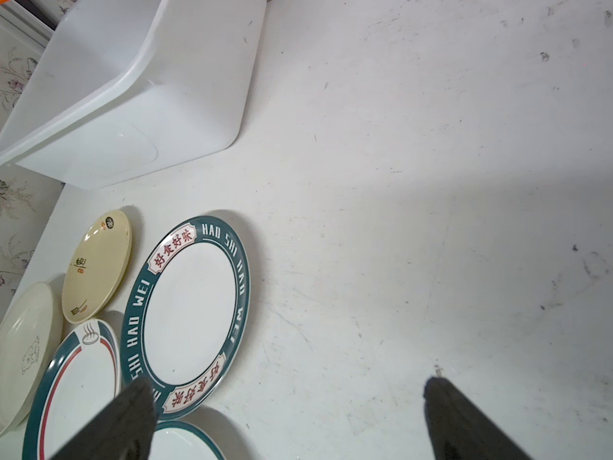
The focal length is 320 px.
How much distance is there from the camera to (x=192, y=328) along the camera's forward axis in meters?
0.319

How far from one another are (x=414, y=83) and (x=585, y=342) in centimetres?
21.1

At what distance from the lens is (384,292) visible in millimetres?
241

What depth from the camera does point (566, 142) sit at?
21.6 cm

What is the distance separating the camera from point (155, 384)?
1.029ft

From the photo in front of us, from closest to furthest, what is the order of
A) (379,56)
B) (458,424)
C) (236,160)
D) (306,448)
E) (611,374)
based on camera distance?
(458,424), (611,374), (306,448), (379,56), (236,160)

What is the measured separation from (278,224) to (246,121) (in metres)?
0.153

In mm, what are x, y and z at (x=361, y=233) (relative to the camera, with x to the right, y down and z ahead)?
(44, 2, 265)

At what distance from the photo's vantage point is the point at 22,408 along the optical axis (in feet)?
1.299

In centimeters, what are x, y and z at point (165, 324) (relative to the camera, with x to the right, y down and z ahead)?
(-15.0, 9.2, 33.9)

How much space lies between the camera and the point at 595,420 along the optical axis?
17.2 centimetres

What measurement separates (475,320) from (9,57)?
0.902 m

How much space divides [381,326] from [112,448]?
0.187 meters

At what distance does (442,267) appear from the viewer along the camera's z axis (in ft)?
0.748

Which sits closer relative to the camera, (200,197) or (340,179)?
(340,179)

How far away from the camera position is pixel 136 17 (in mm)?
524

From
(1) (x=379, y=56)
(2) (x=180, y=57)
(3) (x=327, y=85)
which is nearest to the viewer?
(2) (x=180, y=57)

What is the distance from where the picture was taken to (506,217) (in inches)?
8.60

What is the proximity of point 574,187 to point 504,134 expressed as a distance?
5.5 centimetres

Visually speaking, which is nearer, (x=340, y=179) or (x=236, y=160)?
(x=340, y=179)

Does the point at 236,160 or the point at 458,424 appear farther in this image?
the point at 236,160

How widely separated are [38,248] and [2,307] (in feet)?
0.469

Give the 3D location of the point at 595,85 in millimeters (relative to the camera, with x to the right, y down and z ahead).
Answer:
(186, -88, 219)
